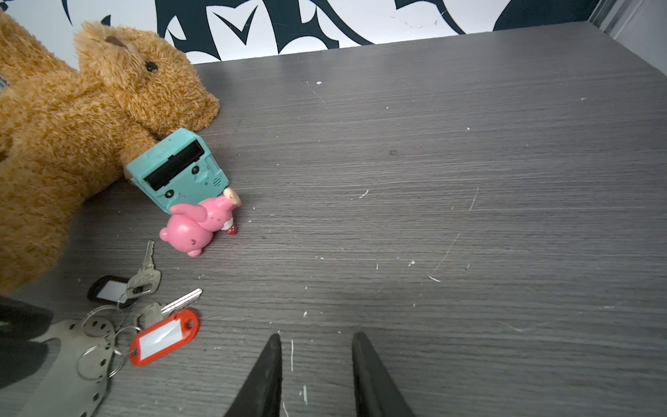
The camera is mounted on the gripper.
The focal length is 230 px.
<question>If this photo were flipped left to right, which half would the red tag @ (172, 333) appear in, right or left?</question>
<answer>Right</answer>
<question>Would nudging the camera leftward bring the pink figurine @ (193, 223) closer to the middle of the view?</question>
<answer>Yes</answer>
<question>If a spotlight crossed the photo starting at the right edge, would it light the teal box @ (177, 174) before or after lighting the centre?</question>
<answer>After</answer>
